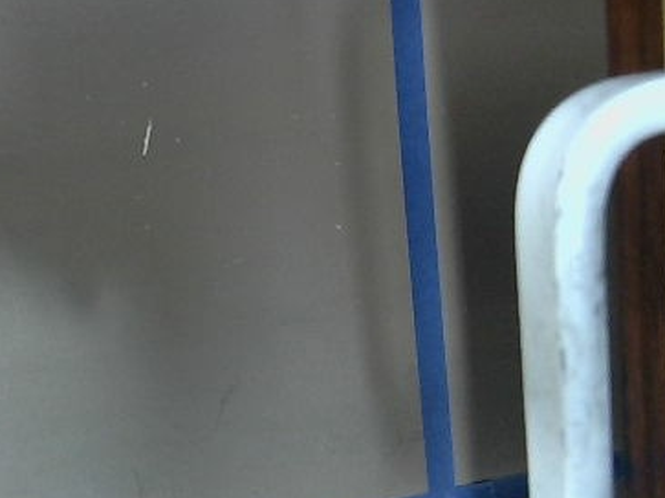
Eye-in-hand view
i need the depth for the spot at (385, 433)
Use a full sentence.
Seen from the camera, the spot at (385, 433) lies at a depth of 28.4 cm.
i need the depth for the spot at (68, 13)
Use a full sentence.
Seen from the camera, the spot at (68, 13) lies at a depth of 23.1 cm.
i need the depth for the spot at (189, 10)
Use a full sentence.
Seen from the camera, the spot at (189, 10) lies at a depth of 24.2 cm.
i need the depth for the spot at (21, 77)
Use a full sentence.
Seen from the camera, the spot at (21, 77) lies at a depth of 23.0 cm.
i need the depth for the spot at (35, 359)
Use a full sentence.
Seen from the camera, the spot at (35, 359) lies at a depth of 24.4 cm.
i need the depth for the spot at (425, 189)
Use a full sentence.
Seen from the camera, the spot at (425, 189) lies at a depth of 27.4 cm.
